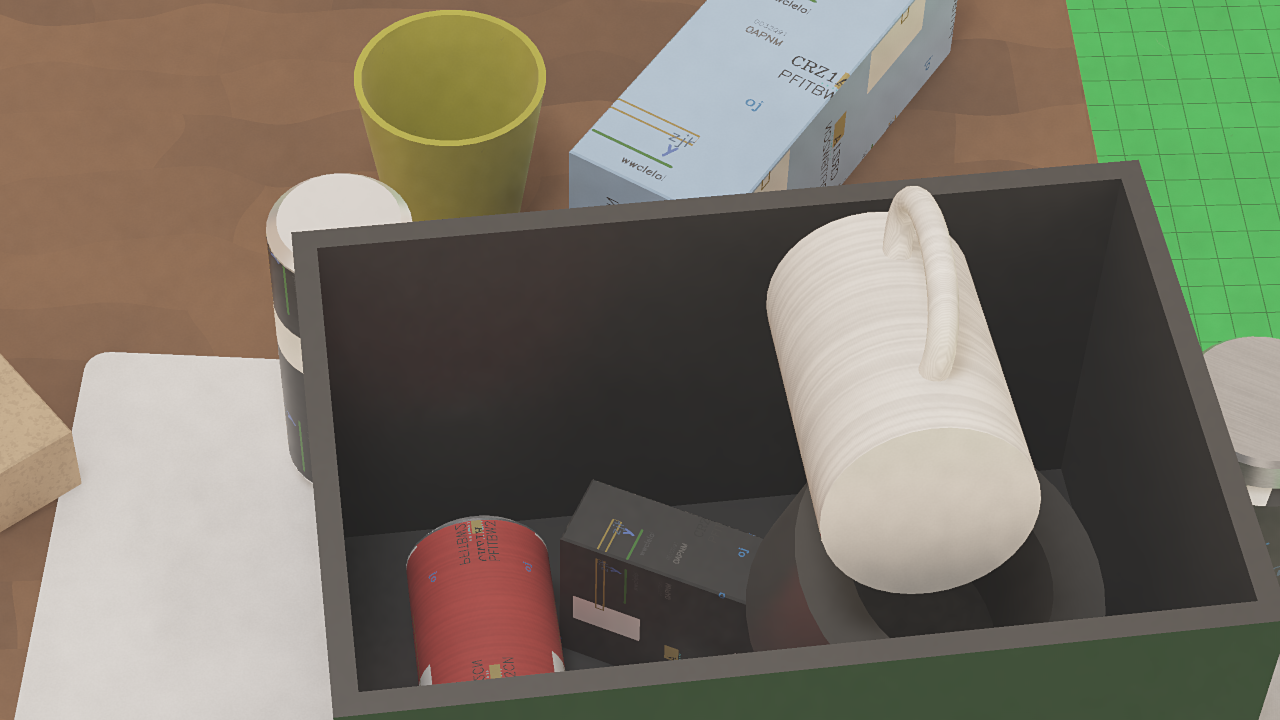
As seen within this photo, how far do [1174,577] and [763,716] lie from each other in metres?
0.18

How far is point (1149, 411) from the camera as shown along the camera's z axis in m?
1.07

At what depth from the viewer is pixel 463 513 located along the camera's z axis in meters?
1.18

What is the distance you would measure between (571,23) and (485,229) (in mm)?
330

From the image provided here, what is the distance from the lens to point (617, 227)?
1067 millimetres

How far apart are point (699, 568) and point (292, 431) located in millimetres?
186

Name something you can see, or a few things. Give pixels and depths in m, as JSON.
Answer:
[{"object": "mug", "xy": [900, 402], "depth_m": 0.973}]

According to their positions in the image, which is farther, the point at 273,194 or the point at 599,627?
the point at 273,194

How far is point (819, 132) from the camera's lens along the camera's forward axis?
4.120ft

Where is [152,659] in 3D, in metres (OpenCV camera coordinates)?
(-0.182, 0.112, 1.148)

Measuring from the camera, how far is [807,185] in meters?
1.27

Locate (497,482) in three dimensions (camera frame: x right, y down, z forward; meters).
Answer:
(-0.054, 0.047, 1.169)

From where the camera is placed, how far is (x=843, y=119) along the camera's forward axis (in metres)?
1.28

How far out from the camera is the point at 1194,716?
1000 millimetres

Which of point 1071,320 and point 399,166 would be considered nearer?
point 1071,320

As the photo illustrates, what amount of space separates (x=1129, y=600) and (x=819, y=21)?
0.29 meters

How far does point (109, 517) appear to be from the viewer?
1190 mm

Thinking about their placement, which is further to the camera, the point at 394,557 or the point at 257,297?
the point at 257,297
